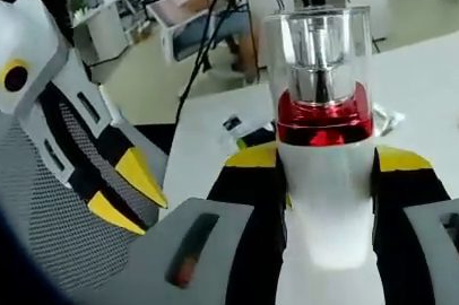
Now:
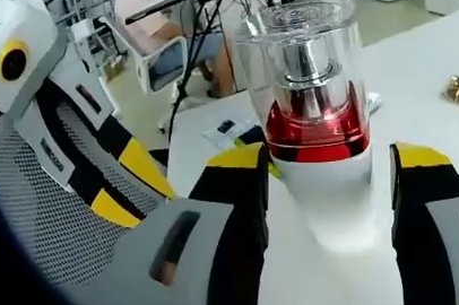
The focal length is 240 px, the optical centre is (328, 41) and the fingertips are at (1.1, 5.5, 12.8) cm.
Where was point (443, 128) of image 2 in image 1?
[456, 164]
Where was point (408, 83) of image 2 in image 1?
[430, 103]
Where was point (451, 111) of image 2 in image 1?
out of view
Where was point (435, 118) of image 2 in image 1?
[450, 151]
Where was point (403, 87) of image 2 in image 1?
[423, 107]
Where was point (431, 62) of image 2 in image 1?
[457, 81]
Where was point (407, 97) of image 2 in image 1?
[426, 120]
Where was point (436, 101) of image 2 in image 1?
[455, 130]
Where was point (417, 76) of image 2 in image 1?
[440, 96]
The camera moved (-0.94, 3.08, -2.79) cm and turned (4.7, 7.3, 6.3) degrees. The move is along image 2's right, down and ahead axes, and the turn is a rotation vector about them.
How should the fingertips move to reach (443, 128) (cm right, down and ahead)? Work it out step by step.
Same point in image 1: (456, 164)
Lens distortion: too large to triangulate
Depth ~ 21.8 cm
Right of the camera ~ 12.0 cm
Down from the camera ~ 9.1 cm
From the fingertips = (right, down, depth) - fingertips = (12.0, 9.1, 21.8) - (1.1, 5.5, 12.8) = (10.9, 3.6, 9.0) cm
Is that point where the fingertips would close? no
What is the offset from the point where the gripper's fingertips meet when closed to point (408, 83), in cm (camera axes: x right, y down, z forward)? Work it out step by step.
Same point in image 1: (430, 103)
Lens distortion: too large to triangulate
Depth ~ 31.0 cm
Right of the camera ~ 10.8 cm
Down from the camera ~ 5.6 cm
From the fingertips = (right, down, depth) - fingertips = (10.8, 5.6, 31.0) - (1.1, 5.5, 12.8) = (9.7, 0.1, 18.2) cm
Is that point where the fingertips would close? no
